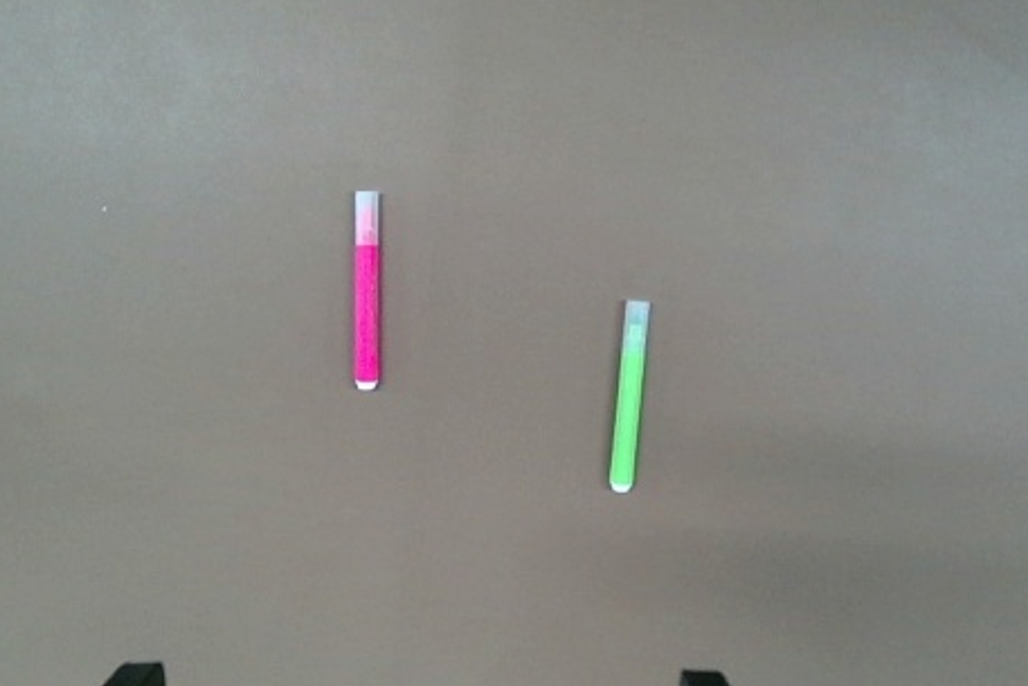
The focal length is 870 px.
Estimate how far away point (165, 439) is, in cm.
61.0
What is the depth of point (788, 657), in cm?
63.3
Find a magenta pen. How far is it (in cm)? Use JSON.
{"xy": [367, 289], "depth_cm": 58.7}
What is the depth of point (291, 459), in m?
0.612
